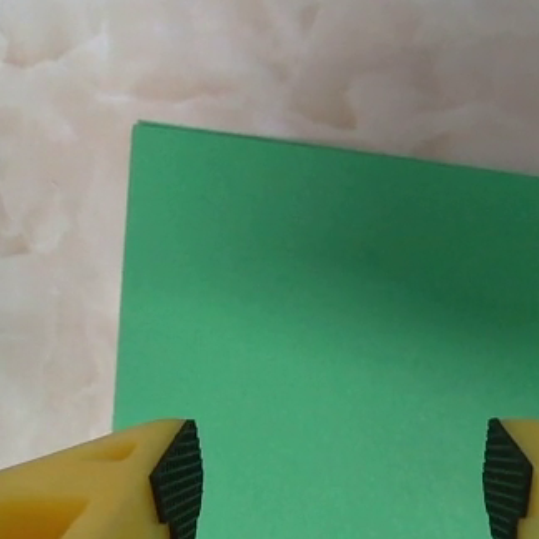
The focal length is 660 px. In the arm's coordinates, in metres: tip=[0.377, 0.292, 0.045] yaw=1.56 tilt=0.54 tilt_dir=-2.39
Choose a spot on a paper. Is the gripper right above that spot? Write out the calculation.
Paper: at (356, 311)
Spot straight below the gripper: (409, 378)
Gap right in the image: about -0.011 m
Gap up in the image: about 0.012 m
Image right, in the arm's axes = (cos(yaw), sin(yaw)) = (cos(1.56), sin(1.56)) = (0.011, 1.000)
Image up, in the arm's axes = (-sin(yaw), cos(yaw)) = (-1.000, 0.011)
Move = gap right * image right + gap up * image up = -0.011 * (0.011, 1.000) + 0.012 * (-1.000, 0.011) = (-0.012, -0.011) m
Goal = tip + move = (0.377, 0.292) + (-0.012, -0.011) = (0.365, 0.281) m
Length of the move = sqrt((-0.012)^2 + (-0.011)^2) = 0.016 m
Lined up (within 0.02 m)? 0.016 < 0.02, so yes
